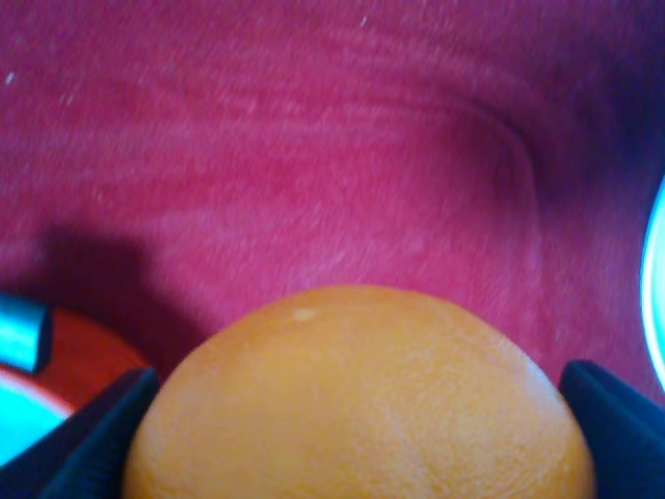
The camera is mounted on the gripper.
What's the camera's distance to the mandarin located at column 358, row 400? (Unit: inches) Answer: Roughly 3.3 in from the viewpoint.
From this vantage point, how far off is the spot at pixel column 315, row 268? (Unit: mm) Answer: I'd say 280 mm.
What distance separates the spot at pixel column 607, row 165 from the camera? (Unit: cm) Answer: 25.9 cm from the camera.
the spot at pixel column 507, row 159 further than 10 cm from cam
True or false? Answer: True.
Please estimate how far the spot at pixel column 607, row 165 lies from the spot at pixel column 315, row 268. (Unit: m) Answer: About 0.128 m, straight-line.
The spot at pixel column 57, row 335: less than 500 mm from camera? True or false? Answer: True.
